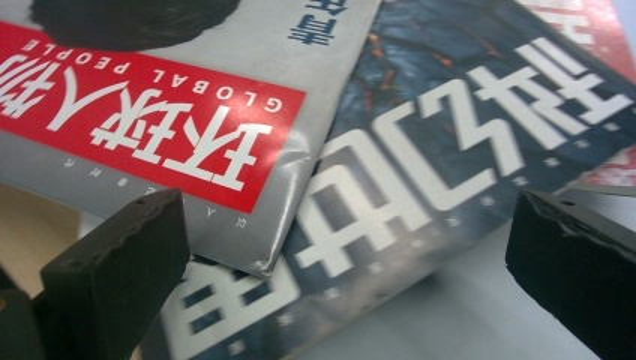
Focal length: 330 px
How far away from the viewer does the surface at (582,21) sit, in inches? 5.8in, roughly.
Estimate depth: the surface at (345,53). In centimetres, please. Roughly 13.0cm from the viewpoint.
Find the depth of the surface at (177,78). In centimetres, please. Depth: 12.4cm.
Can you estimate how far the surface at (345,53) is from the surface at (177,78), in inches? Straight line: 2.6in.
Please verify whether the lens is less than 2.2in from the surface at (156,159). no
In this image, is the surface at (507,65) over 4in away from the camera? yes
